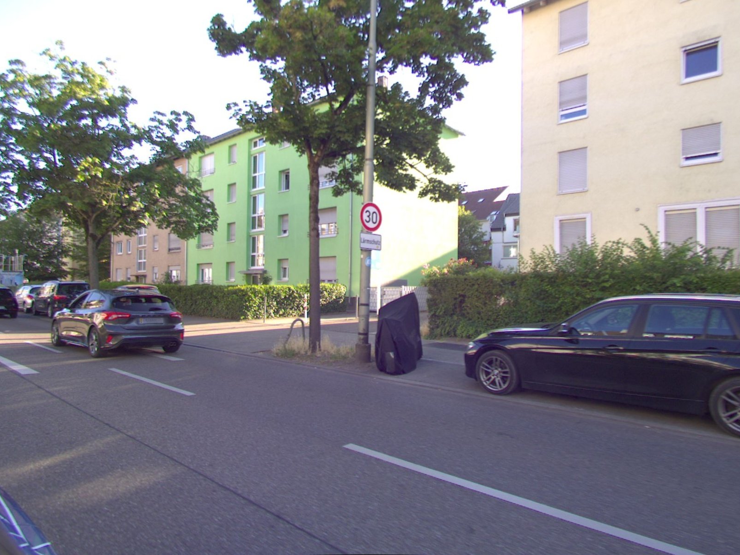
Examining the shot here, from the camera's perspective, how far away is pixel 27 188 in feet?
64.5

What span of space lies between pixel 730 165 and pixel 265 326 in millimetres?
15839

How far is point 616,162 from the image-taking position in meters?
16.4

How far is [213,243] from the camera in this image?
3414 cm

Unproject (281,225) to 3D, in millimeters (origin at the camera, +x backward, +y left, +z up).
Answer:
(-29222, 5602, 3248)

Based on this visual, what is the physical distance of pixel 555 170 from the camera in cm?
1787

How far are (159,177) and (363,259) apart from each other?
33.9ft

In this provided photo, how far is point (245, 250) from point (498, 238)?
114 feet

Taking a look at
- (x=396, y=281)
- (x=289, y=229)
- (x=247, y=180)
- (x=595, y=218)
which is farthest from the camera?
(x=247, y=180)

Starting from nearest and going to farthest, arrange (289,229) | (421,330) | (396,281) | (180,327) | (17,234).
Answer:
(421,330) → (180,327) → (396,281) → (289,229) → (17,234)

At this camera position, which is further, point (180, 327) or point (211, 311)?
point (211, 311)

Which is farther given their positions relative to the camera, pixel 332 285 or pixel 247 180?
pixel 247 180

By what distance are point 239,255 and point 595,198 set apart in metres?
22.9

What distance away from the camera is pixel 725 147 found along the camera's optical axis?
47.3 feet

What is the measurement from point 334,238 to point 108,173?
11.4 metres

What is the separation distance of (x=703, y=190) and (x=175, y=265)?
36.3m

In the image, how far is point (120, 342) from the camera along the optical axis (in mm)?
8938

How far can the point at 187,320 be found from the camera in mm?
9798

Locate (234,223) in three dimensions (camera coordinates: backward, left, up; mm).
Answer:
(-32854, 9687, 3779)

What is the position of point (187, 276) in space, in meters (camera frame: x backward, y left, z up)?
(-36.75, 14.57, 0.09)

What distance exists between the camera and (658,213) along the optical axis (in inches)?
612

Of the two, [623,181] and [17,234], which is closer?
[623,181]

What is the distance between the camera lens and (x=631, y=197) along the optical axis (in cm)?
1611
